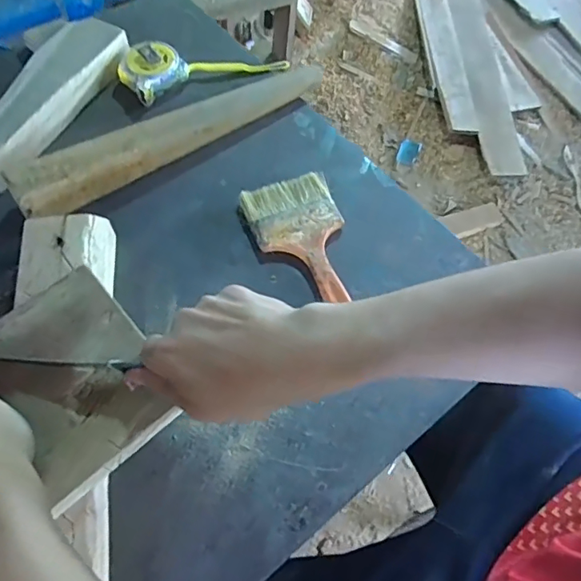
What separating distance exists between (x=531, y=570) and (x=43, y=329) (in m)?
0.42

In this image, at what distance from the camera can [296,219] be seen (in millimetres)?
504

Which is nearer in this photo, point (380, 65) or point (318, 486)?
point (318, 486)

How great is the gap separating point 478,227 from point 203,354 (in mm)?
1346

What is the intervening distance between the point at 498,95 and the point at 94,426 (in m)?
1.85

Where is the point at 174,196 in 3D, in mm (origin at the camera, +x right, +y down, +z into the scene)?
(-121, -98, 527)

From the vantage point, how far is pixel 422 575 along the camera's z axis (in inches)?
17.20

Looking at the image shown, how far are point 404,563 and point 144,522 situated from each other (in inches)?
9.34

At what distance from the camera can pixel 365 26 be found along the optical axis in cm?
186.3

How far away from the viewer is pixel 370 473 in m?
0.41

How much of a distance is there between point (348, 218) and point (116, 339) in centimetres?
26.4

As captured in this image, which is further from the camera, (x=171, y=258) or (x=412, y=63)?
(x=412, y=63)

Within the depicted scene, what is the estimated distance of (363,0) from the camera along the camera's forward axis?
1922 millimetres

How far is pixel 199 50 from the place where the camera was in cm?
68.0

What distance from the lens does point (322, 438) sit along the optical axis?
41.8cm

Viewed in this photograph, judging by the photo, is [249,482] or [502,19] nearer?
[249,482]

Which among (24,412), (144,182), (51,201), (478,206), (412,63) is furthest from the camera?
(412,63)

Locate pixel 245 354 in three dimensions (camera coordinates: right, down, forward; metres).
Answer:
(-0.027, 0.038, 0.298)

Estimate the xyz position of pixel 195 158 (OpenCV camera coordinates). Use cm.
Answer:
(-10.3, -14.3, 54.8)

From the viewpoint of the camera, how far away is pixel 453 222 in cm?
148.5

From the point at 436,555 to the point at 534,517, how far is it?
3.57 inches

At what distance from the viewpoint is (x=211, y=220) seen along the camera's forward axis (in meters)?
0.52

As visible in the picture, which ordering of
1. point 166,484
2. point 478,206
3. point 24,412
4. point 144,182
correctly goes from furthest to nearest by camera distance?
1. point 478,206
2. point 144,182
3. point 166,484
4. point 24,412
